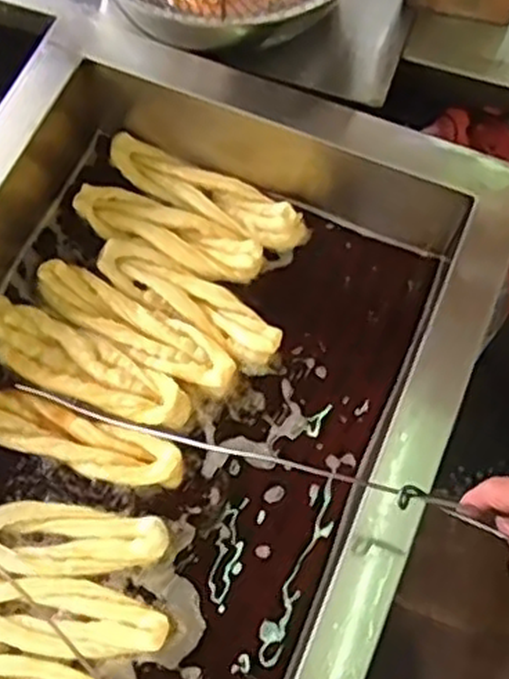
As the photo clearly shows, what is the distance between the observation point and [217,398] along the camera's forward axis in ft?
2.723

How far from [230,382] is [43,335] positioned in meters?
0.212

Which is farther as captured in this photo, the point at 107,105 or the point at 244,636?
the point at 107,105

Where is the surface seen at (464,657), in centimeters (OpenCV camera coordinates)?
(37.6, 57.3, 137.8)

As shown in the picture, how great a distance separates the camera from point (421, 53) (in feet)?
3.107

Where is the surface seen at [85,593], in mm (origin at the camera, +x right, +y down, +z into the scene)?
(-165, 248, 727)

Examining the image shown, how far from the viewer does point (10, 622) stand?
0.718 metres

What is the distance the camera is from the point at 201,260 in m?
0.892

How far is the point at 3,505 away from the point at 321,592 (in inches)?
13.04

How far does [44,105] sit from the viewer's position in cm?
84.9

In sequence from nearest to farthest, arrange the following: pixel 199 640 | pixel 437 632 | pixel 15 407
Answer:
pixel 199 640 → pixel 15 407 → pixel 437 632

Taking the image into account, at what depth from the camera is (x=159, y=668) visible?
71.6cm

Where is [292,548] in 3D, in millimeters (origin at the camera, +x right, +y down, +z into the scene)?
(38, 213, 778)

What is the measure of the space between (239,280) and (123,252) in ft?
0.449

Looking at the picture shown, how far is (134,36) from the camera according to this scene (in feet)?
2.975

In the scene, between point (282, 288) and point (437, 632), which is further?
point (437, 632)

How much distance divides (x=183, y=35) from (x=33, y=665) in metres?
0.686

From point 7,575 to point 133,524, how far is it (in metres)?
0.132

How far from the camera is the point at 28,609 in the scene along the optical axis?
2.375 ft

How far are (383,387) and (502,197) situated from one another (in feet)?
0.758

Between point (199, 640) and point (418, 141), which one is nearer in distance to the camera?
point (199, 640)

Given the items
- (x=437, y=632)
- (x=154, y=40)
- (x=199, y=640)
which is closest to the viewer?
(x=199, y=640)

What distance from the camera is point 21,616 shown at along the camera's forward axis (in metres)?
0.721
